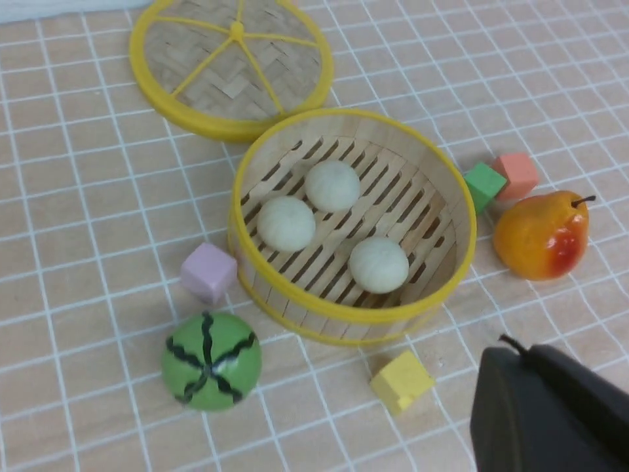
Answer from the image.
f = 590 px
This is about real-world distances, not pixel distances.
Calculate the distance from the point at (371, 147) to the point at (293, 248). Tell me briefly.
roughly 157mm
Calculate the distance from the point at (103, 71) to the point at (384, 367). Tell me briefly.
roughly 415mm
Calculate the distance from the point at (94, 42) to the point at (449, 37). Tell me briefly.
roughly 425mm
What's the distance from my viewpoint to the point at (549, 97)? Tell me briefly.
About 733mm from the camera.
